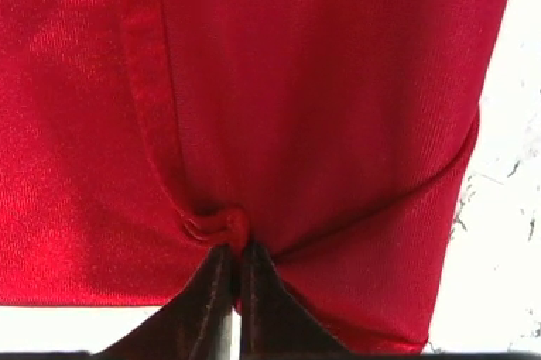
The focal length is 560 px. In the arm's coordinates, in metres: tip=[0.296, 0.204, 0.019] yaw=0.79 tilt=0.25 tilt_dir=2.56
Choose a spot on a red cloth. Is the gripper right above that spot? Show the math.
Red cloth: pixel (99, 61)
Where the gripper would land: (239, 255)
Gap right in the picture ≈ -0.029 m
Gap up in the picture ≈ 0.056 m
Picture right, in the arm's axes = (cos(yaw), sin(yaw)) = (cos(0.79), sin(0.79)) = (0.704, 0.710)
Picture up, in the arm's axes = (-sin(yaw), cos(yaw)) = (-0.710, 0.704)
Move = gap right × picture right + gap up × picture up = -0.029 × (0.704, 0.710) + 0.056 × (-0.710, 0.704) = (-0.060, 0.019) m
Target = tip + move = (0.296, 0.204) + (-0.060, 0.019) = (0.236, 0.223) m
Length of the move = √((-0.060)² + 0.019²) = 0.063 m
Lined up (within 0.02 m)? 0.063 ≥ 0.02, so no
